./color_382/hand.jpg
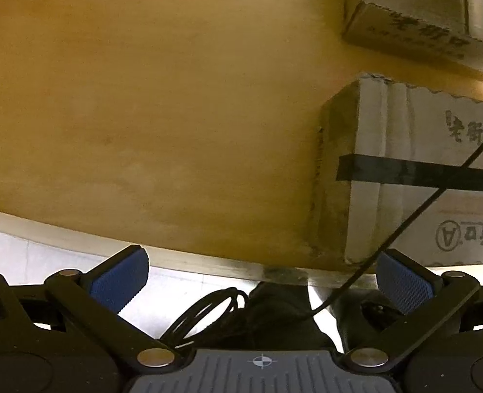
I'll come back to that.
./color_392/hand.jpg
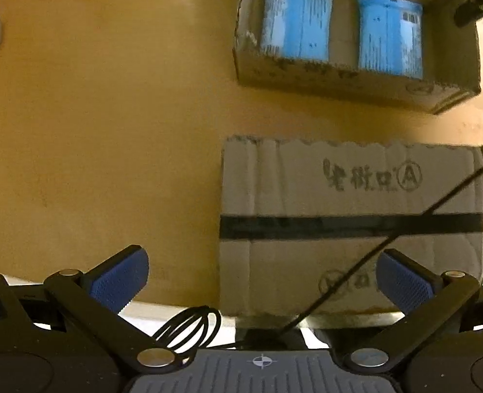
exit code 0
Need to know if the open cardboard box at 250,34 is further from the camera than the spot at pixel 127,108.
Nope.
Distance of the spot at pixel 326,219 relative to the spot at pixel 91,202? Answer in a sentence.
A string stretched from the spot at pixel 91,202 to the spot at pixel 326,219 would measure 22.0 cm.
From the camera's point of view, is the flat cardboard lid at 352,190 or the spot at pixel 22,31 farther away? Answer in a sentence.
Of the spot at pixel 22,31 and the flat cardboard lid at 352,190, the one with the larger depth is the spot at pixel 22,31.
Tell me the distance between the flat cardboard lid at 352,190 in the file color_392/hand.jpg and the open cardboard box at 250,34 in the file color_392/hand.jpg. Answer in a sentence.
The straight-line distance between the flat cardboard lid at 352,190 in the file color_392/hand.jpg and the open cardboard box at 250,34 in the file color_392/hand.jpg is 14.3 cm.
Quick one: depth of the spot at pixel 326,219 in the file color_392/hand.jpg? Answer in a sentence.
The z-distance from the camera to the spot at pixel 326,219 in the file color_392/hand.jpg is 24.7 cm.
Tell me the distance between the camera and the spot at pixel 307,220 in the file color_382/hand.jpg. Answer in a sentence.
The spot at pixel 307,220 in the file color_382/hand.jpg has a depth from the camera of 30.3 cm.
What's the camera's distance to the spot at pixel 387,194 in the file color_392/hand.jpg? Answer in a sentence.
The spot at pixel 387,194 in the file color_392/hand.jpg sits 24.8 cm from the camera.
